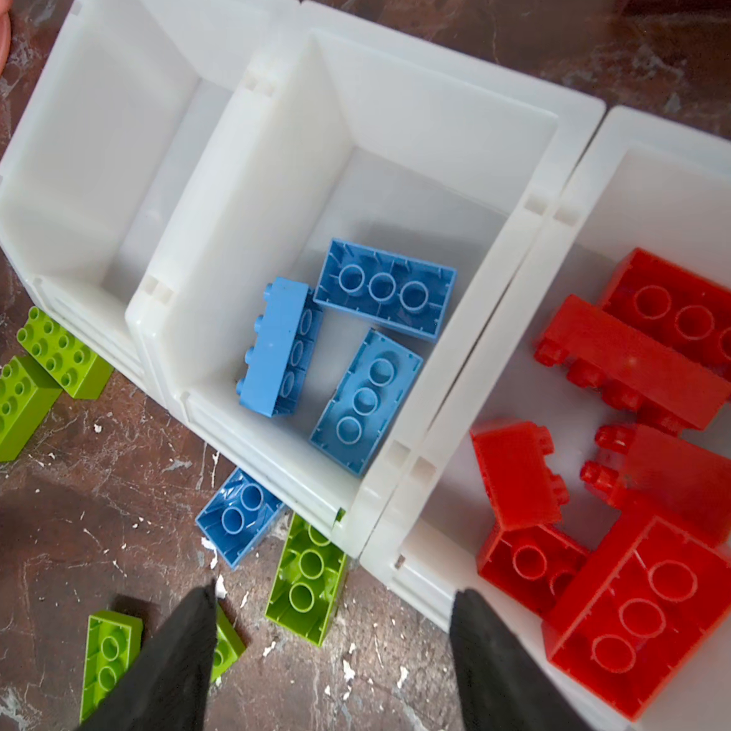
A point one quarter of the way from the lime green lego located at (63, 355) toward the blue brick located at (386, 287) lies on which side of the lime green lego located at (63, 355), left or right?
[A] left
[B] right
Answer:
[B] right
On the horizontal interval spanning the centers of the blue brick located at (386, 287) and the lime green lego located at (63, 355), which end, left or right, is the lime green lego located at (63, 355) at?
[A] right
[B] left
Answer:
[B] left
